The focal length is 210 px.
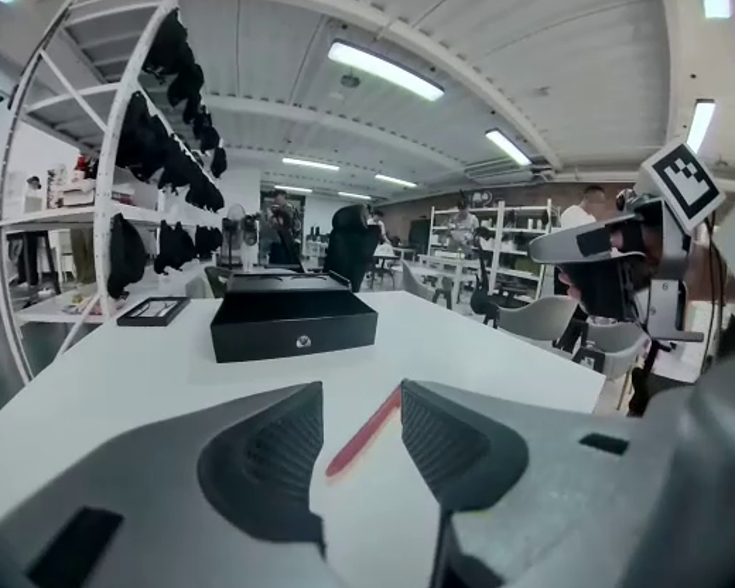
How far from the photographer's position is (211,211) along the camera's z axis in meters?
1.66

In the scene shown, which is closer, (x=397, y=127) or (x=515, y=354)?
(x=515, y=354)

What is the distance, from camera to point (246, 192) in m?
4.01

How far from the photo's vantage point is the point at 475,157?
137.95 inches

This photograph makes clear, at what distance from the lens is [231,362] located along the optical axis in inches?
9.72

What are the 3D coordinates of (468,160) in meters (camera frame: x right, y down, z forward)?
(2.114, -2.732, 3.703)

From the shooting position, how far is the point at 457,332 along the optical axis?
412mm

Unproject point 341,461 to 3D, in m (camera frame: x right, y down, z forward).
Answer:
(-0.019, 0.130, 0.142)

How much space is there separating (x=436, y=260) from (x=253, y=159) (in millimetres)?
4265

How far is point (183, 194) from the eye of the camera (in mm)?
1009

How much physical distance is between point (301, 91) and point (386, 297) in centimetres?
302.7

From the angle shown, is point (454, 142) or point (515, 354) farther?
point (454, 142)

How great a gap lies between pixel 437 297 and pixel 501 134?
7.855 ft

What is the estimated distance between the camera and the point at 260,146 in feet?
11.37

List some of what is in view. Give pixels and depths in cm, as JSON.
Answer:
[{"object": "pen", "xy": [363, 430], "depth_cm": 17.3}]

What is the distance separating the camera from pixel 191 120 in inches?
30.68

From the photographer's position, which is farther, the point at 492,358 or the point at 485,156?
the point at 485,156

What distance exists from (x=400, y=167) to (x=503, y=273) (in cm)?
325.2
